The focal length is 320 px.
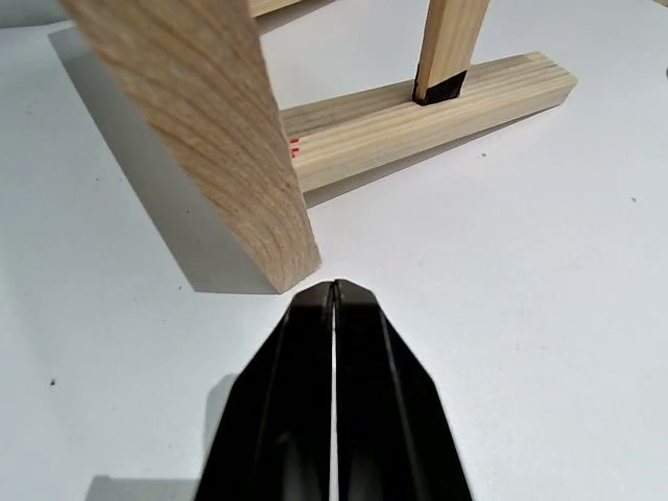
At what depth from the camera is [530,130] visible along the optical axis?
201 millimetres

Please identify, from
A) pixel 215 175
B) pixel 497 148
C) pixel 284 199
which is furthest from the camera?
pixel 497 148

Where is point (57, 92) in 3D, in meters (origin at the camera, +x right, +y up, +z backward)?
(-0.176, 0.113, -0.200)

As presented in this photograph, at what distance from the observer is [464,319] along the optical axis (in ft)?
0.458

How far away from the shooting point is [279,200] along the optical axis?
0.092 metres

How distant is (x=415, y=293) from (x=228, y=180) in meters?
0.099

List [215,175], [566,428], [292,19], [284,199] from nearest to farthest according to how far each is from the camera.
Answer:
[215,175] < [284,199] < [566,428] < [292,19]

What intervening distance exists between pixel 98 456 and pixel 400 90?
0.203 metres

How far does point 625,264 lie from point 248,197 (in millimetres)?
184

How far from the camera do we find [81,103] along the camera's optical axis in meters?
0.196

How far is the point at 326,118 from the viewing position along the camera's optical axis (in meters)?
0.146

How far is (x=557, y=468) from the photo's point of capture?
11.4 cm

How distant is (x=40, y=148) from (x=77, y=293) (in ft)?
0.338

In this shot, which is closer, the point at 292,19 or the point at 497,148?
the point at 497,148

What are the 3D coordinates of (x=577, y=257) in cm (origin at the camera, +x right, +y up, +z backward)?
(12.1, 0.6, -15.8)

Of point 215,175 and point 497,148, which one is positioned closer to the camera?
point 215,175

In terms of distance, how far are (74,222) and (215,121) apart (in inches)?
5.44

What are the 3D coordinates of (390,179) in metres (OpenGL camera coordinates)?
(0.032, 0.051, -0.178)

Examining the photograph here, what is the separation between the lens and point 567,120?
20.7cm

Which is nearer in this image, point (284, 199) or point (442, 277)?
point (284, 199)

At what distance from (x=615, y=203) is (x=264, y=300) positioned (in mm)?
197

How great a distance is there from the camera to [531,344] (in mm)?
135

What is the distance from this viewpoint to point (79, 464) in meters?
0.109
